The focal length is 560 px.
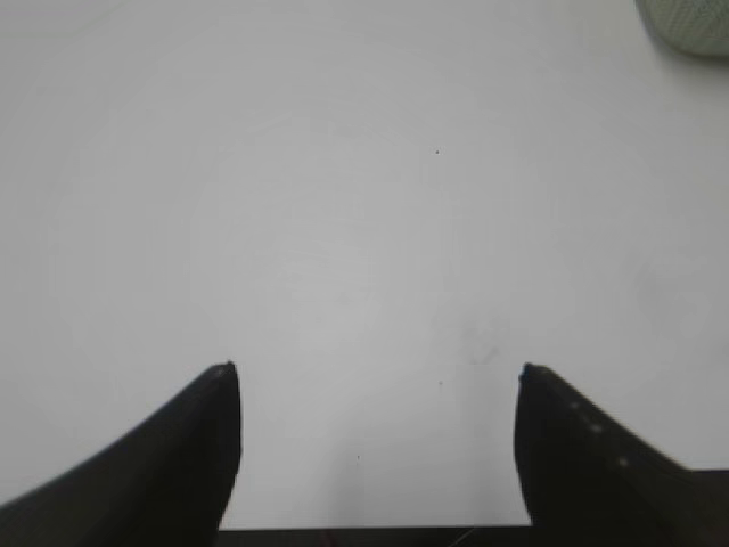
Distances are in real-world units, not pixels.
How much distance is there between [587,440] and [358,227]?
0.269 meters

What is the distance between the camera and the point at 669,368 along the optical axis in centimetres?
31.2

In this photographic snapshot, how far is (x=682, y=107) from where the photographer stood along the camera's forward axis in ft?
1.202

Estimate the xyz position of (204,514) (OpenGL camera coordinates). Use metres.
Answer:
(-0.029, -0.045, -0.099)

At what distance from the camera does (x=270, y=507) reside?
11.73 inches

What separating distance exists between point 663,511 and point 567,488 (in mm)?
25

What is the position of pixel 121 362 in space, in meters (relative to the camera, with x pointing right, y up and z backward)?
(-0.143, -0.061, -0.327)

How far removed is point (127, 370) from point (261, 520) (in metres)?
0.114

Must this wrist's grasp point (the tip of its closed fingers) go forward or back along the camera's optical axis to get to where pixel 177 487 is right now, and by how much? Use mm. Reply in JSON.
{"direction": "back", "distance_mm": 34}

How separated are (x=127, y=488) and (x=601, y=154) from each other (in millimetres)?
350

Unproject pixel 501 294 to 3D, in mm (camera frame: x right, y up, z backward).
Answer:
(79, -22, -331)

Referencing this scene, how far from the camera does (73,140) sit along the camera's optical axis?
378 mm

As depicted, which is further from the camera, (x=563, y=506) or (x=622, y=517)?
(x=563, y=506)

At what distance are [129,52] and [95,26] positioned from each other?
0.037 meters

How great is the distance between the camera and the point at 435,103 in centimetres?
37.6

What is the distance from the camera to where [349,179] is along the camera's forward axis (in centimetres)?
36.0

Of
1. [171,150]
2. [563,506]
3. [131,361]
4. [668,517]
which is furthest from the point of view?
[171,150]

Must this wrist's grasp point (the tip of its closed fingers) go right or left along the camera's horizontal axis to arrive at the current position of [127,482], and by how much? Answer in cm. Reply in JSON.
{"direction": "left", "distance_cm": 3.4}

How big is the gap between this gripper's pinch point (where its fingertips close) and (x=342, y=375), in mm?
203

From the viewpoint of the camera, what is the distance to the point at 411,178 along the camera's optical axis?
0.358 m

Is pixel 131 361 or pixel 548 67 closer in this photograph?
pixel 131 361

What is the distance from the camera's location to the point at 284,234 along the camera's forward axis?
1.146 feet

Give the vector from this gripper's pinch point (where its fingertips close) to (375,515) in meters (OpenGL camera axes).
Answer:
(0.002, -0.102, -0.174)

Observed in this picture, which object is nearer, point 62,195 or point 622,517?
point 622,517

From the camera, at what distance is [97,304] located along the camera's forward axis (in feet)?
1.112

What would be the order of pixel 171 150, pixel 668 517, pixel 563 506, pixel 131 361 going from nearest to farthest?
pixel 668 517
pixel 563 506
pixel 131 361
pixel 171 150

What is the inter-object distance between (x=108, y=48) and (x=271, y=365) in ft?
0.851
